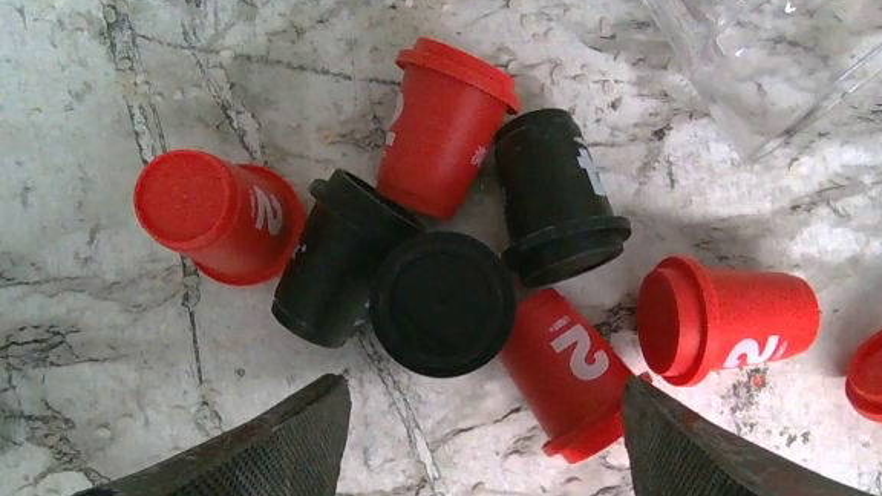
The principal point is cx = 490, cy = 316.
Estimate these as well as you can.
<question>Estimate the camera-relative 3D coordinates of the red coffee capsule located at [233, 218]. Units: centimetres. Axes: x right, y down, z forward.</question>
<answer>-6.3, -2.4, 14.6</answer>
<question>From the gripper camera's point of view, where exactly is the black pod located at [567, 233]? Please answer with x, y, z in centimetres using the axes x right, y down, z forward.</question>
<answer>2.0, -2.1, 15.4</answer>
